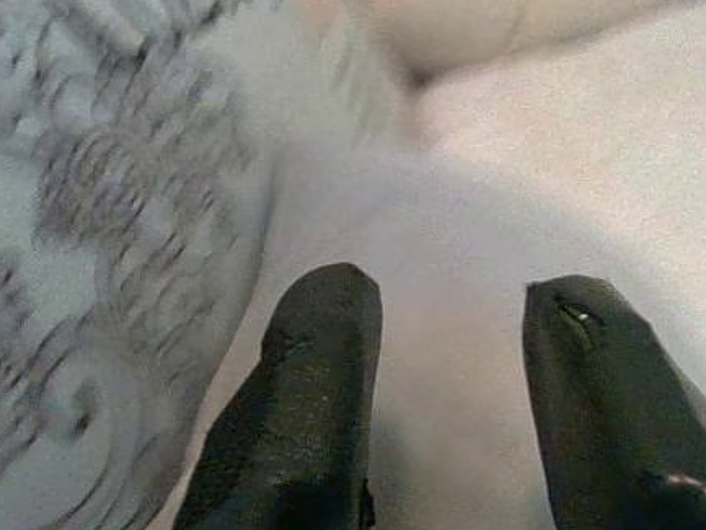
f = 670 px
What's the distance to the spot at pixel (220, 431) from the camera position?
~69 millimetres
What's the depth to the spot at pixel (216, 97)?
~248 millimetres
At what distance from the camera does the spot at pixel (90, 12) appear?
~208 millimetres
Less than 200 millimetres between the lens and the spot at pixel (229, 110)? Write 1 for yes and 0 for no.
0
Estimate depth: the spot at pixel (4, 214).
~151 millimetres
